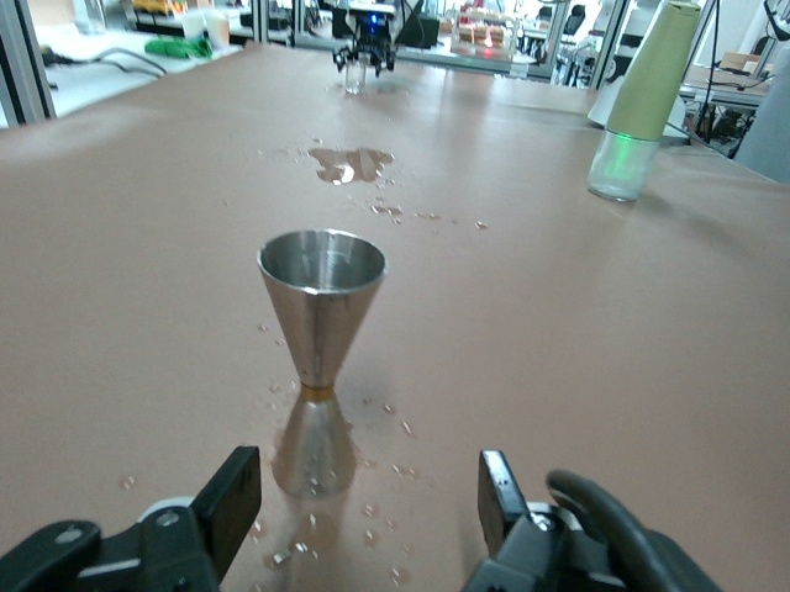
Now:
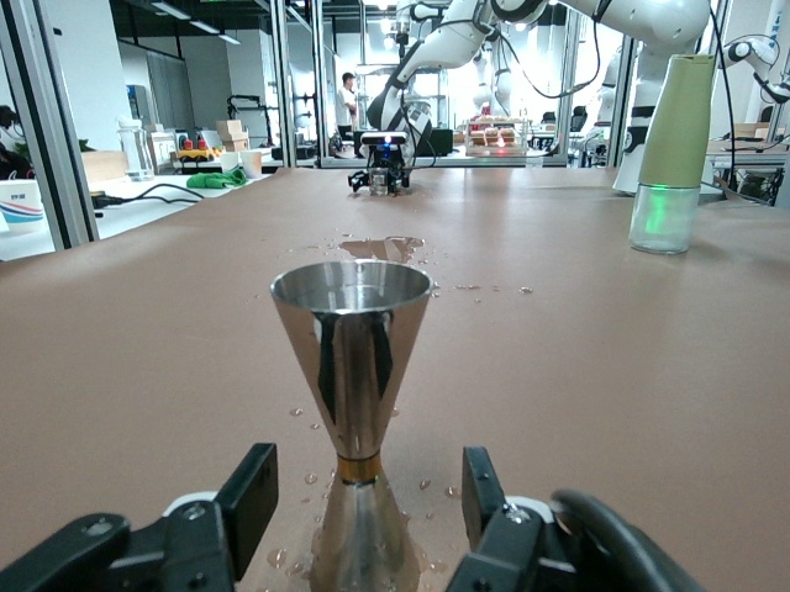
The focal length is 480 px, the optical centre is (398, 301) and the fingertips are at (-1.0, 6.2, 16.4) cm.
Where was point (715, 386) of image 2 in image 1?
[625, 340]
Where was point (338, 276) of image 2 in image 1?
[313, 244]
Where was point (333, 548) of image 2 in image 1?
[292, 446]
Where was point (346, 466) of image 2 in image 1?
[307, 392]
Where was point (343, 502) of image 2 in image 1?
[302, 416]
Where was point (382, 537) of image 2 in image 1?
[330, 441]
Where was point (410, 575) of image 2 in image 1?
[348, 468]
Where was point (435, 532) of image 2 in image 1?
[371, 438]
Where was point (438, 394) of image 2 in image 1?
[388, 321]
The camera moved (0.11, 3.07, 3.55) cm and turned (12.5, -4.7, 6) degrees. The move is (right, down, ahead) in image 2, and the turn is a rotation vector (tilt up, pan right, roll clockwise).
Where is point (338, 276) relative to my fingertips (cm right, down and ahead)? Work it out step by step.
In image 1: (313, 244)
Lens distortion: small
Without the rotation = (313, 244) rotated by (-12.5, 4.7, -6) degrees = (353, 356)
Disparity in y = 356 - 276 = 80 px
Pixels from centre = 356 - 301 = 55 px
Depth = (focal length × move down - pixels from centre × move ahead) / disparity = (480 × 3.07 - 55 × 3.55) / 80 = (1473.6 - 195.25) / 80 = 1278.35 / 80 = 16.0 cm
Right of the camera = (x - centre x) × depth / focal length = (338 - 398) × 16.0 / 480 = -2.0 cm
Down from the camera = (y - centre y) × depth / focal length = (276 - 301) × 16.0 / 480 = -0.8 cm
Offset = (right, down, depth) - fingertips = (-2.0, -0.8, 16.0) - (-1.0, 6.2, 16.4) = (-1.0, -7.0, -0.4) cm
Would the fingertips close on that exact spot? no
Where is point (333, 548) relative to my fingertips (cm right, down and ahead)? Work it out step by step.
In image 1: (292, 446)
Lens distortion: small
Without the rotation = (292, 446) rotated by (-12.5, 4.7, -6) degrees = (347, 577)
Disparity in y = 577 - 548 = 29 px
Pixels from centre = 577 - 301 = 276 px
Depth = (focal length × move down - pixels from centre × move ahead) / disparity = (480 × 3.07 - 276 × 3.55) / 29 = (1473.6 - 979.8) / 29 = 493.8 / 29 = 17.0 cm
Right of the camera = (x - centre x) × depth / focal length = (333 - 398) × 17.0 / 480 = -2.3 cm
Down from the camera = (y - centre y) × depth / focal length = (548 - 301) × 17.0 / 480 = 8.7 cm
Offset = (right, down, depth) - fingertips = (-2.3, 8.7, 17.0) - (-1.0, 6.2, 16.4) = (-1.3, 2.5, 0.6) cm
Would the fingertips close on that exact spot? no
